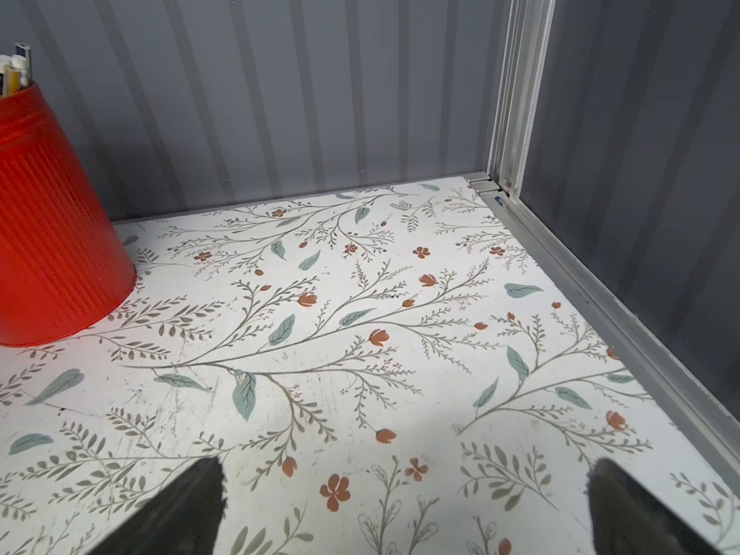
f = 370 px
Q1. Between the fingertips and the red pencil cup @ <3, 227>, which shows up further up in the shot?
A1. the red pencil cup @ <3, 227>

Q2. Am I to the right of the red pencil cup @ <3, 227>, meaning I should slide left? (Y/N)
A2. Y

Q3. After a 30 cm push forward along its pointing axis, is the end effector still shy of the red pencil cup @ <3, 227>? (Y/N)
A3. N

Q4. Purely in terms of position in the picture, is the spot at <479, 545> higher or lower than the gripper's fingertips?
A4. lower

